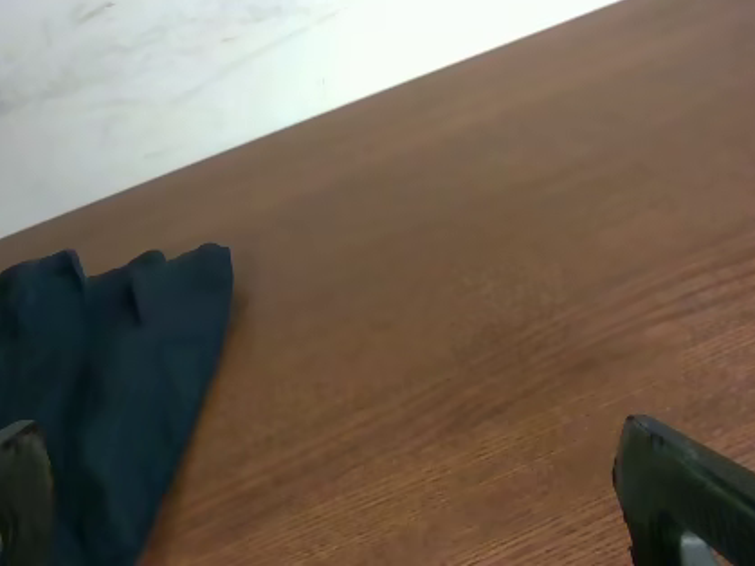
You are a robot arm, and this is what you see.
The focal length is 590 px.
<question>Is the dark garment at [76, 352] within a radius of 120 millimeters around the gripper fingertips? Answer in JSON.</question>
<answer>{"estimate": false}</answer>
